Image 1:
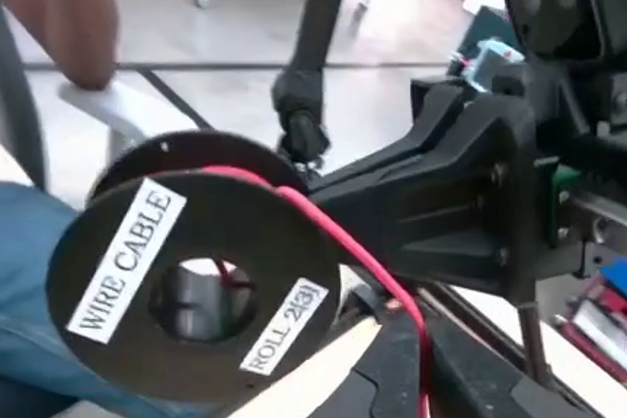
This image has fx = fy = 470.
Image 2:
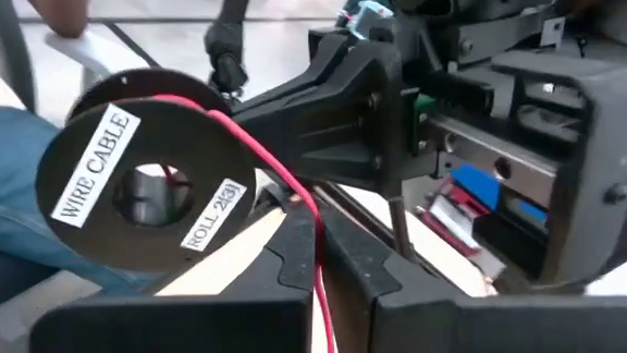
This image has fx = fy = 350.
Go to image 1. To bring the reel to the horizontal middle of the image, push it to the right.
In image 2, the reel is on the left.
